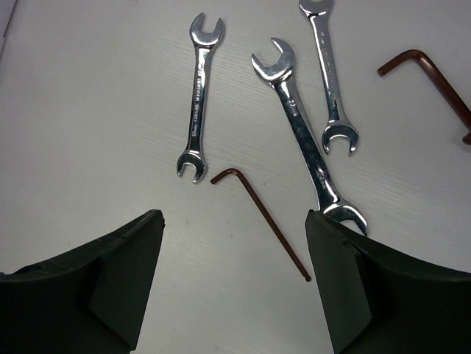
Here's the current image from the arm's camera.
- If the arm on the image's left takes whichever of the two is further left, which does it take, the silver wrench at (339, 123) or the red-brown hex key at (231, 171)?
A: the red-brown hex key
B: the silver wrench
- A
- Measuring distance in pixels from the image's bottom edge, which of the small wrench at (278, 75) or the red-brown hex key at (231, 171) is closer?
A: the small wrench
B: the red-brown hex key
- B
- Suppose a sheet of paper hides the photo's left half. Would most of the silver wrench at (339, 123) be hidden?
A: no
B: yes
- A
